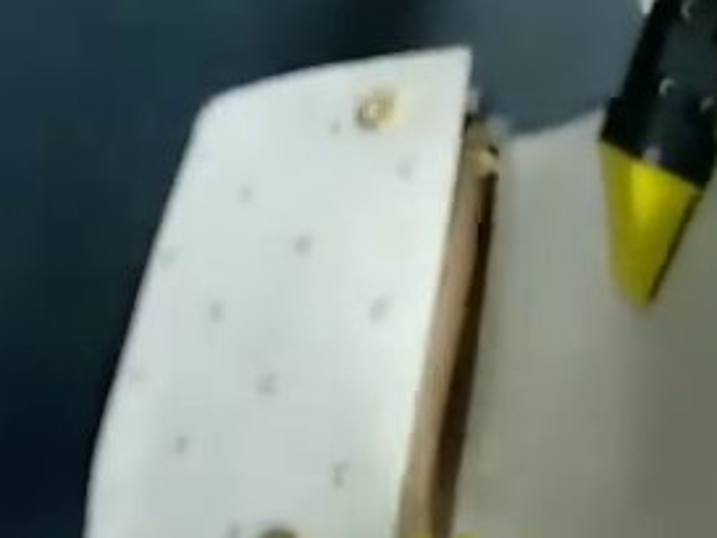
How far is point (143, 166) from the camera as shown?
258mm

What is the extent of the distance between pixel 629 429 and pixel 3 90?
0.30m

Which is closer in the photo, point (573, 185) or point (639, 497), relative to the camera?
point (639, 497)

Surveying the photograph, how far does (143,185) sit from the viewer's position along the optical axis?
25.6cm

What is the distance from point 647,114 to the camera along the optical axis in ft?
0.39

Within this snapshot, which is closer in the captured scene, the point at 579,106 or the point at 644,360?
the point at 644,360

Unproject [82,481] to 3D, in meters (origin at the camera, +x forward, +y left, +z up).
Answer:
(0.212, 0.124, -0.088)

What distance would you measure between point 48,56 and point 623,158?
0.27m

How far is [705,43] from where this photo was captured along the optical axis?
4.35 inches

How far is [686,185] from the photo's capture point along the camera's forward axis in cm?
12.0

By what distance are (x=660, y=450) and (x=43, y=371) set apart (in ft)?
0.77

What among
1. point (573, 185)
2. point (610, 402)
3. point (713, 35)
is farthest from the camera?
point (573, 185)

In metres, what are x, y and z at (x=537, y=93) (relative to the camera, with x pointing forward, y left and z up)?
(0.397, -0.131, 0.137)

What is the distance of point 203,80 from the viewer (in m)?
0.28

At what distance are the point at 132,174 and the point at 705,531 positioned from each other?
0.27m

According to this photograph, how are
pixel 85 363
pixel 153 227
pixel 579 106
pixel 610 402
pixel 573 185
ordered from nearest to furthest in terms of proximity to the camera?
pixel 610 402
pixel 573 185
pixel 85 363
pixel 153 227
pixel 579 106

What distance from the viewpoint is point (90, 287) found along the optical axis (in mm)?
235

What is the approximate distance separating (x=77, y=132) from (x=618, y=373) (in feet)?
0.84

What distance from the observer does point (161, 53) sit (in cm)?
27.4

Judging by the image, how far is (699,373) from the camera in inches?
4.17

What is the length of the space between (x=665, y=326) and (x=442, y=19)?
1.033ft

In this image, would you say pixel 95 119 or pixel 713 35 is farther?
pixel 95 119

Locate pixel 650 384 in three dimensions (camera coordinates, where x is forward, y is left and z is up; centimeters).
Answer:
(12.2, -7.1, -2.8)
